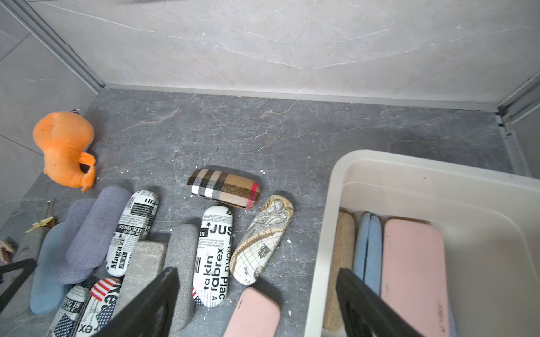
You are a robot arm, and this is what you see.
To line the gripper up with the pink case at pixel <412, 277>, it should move 20.3 cm right and 14.6 cm down.
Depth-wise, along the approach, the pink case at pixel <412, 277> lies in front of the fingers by 10.5 cm.
